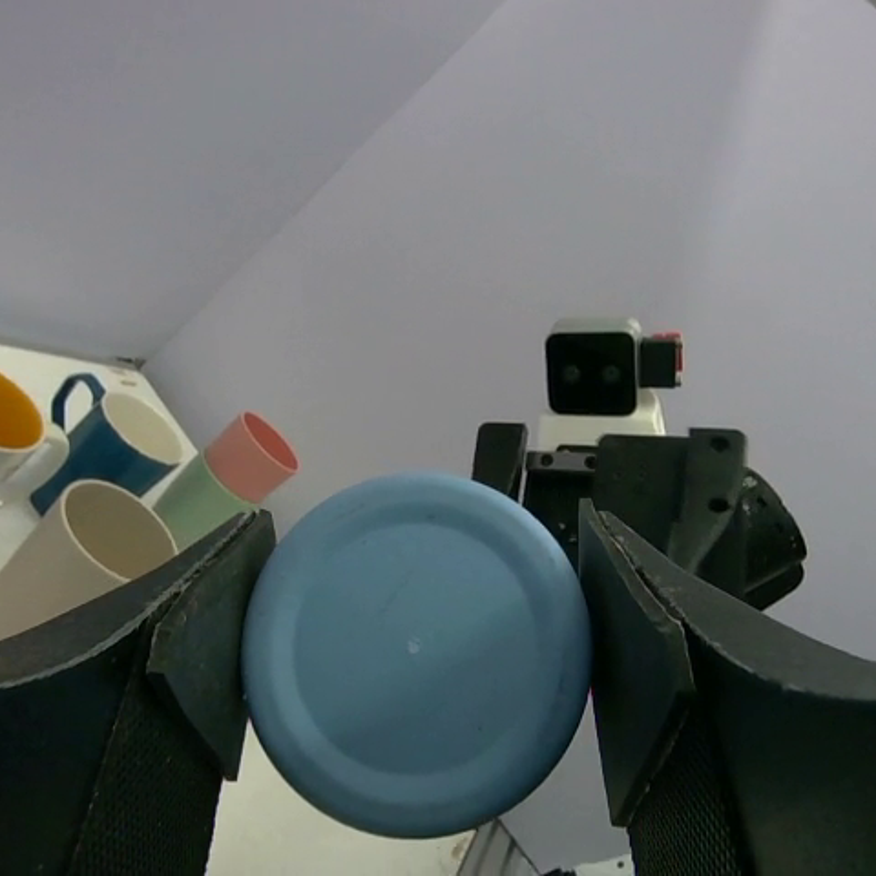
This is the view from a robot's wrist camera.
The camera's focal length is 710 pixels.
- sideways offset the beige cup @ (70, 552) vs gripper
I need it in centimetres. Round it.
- 22 cm left
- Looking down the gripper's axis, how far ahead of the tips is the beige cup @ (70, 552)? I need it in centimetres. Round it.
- approx. 15 cm
